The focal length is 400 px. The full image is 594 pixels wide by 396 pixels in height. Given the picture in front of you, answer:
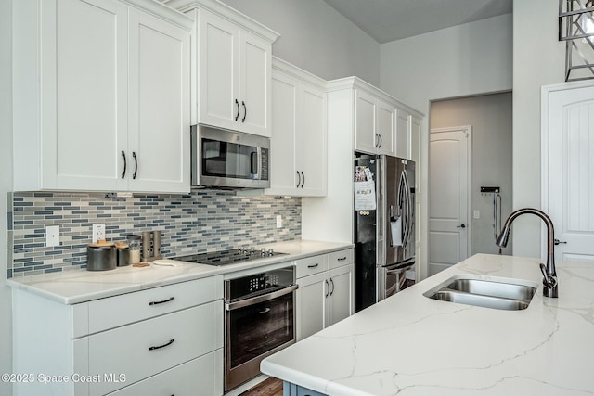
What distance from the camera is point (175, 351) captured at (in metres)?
2.04

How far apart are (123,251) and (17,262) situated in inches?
19.6

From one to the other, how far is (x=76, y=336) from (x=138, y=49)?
1473 mm

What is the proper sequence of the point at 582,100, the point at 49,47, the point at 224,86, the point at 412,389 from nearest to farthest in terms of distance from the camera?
the point at 412,389 → the point at 49,47 → the point at 224,86 → the point at 582,100

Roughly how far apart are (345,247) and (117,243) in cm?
188

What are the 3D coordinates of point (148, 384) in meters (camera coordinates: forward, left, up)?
(1.92, 0.71, -0.89)

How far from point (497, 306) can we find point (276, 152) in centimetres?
193

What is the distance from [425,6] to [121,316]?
437cm

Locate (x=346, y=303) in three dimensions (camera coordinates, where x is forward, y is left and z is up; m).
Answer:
(3.56, -0.44, -0.94)

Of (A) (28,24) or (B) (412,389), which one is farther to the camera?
(A) (28,24)

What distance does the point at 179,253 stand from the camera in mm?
2725

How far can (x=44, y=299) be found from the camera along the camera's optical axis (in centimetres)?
177

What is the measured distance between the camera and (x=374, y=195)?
11.7ft

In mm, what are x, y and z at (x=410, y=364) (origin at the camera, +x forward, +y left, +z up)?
(986, -279, -410)

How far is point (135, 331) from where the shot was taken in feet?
6.06

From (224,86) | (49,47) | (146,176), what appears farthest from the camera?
(224,86)

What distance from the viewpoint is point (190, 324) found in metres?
2.11

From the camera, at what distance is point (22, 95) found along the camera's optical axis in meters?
1.91

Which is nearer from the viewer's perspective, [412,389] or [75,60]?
[412,389]

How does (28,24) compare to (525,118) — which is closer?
(28,24)

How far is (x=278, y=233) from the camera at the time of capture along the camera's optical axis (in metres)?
3.67

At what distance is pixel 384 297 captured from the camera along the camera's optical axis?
365 centimetres

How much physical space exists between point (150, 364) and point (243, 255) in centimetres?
104
